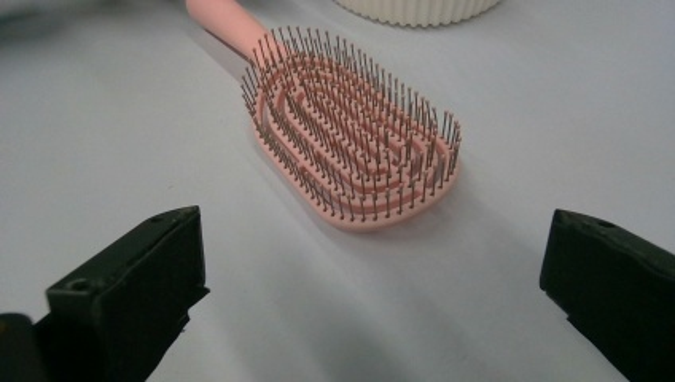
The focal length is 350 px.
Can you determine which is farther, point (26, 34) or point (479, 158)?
point (26, 34)

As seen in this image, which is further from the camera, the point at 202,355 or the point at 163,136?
the point at 163,136

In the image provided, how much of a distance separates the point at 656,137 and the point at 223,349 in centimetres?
21.4

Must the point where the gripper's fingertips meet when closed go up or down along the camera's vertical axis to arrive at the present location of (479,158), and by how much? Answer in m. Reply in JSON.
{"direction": "up", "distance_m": 0.022}

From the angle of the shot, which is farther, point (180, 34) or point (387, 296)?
point (180, 34)

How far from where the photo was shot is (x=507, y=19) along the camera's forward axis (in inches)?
8.82

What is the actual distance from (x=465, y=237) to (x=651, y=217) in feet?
0.25

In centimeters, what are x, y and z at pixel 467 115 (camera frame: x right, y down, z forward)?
(6.9, -4.0, 18.2)

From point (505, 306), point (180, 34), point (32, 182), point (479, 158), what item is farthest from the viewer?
point (180, 34)

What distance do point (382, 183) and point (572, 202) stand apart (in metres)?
0.08

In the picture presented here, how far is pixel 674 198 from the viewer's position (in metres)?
0.14

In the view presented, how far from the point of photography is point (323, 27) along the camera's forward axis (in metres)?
0.24

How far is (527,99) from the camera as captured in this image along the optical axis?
0.602ft

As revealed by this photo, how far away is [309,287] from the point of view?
0.14 metres

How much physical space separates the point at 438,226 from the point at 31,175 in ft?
0.73

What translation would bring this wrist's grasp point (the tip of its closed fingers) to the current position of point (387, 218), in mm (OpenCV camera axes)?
(13, 6, 38)

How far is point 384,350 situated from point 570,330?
6.6cm

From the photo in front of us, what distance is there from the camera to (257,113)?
0.18 m

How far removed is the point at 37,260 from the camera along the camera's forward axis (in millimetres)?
162

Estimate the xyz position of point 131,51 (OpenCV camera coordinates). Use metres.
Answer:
(-0.151, -0.102, 0.252)

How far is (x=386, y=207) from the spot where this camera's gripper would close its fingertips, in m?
0.04

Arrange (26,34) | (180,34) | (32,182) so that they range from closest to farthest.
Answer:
1. (32,182)
2. (180,34)
3. (26,34)

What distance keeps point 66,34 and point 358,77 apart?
0.25 metres

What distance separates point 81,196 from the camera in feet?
0.59

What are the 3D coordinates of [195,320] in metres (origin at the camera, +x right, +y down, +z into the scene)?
(-0.057, 0.052, 0.138)

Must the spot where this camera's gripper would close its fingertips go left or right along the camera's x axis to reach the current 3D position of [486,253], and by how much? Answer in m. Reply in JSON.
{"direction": "right", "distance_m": 0.052}

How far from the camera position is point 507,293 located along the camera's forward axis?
0.13 m
